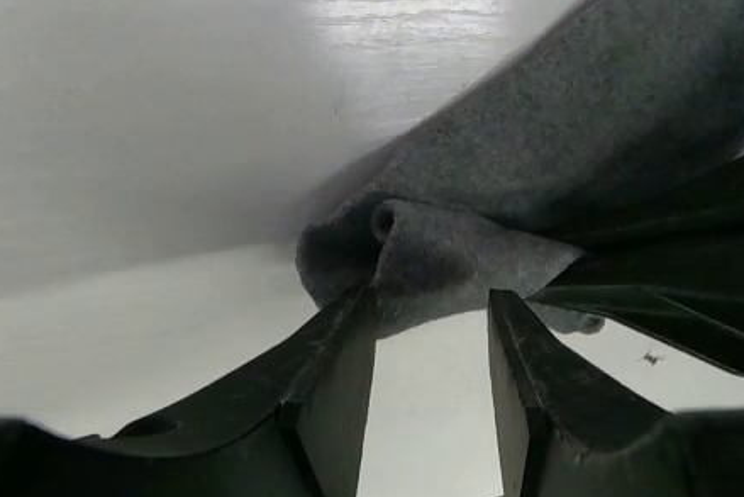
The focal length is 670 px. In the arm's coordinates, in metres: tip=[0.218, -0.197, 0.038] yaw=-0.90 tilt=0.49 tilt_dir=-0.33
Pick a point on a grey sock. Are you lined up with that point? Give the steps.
Grey sock: pixel (694, 48)
Where the gripper would land: (410, 267)
Error right in the picture ≈ 0.089 m
Error up in the picture ≈ 0.034 m
Picture right, in the arm's axes = (cos(yaw), sin(yaw)) = (cos(-0.90), sin(-0.90)) = (0.622, -0.783)
Picture up, in the arm's axes = (-sin(yaw), cos(yaw)) = (0.783, 0.622)
Move = error right * picture right + error up * picture up = 0.089 * (0.622, -0.783) + 0.034 * (0.783, 0.622) = (0.082, -0.049) m
Target = tip + move = (0.218, -0.197) + (0.082, -0.049) = (0.300, -0.246) m
Length of the move = sqrt(0.082^2 + (-0.049)^2) = 0.096 m
Lined up (within 0.02 m)? 0.096 >= 0.02, so no
